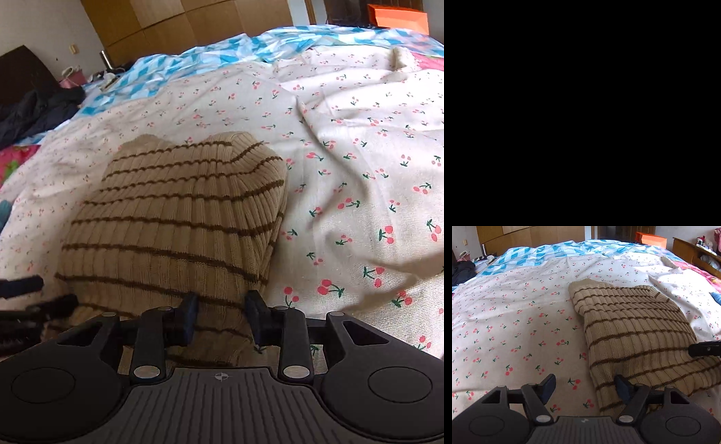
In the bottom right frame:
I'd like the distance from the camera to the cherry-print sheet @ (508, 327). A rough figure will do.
Approx. 245 mm

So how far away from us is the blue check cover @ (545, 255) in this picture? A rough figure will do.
Approx. 627 mm

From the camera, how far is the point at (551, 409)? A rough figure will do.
Approx. 141 mm

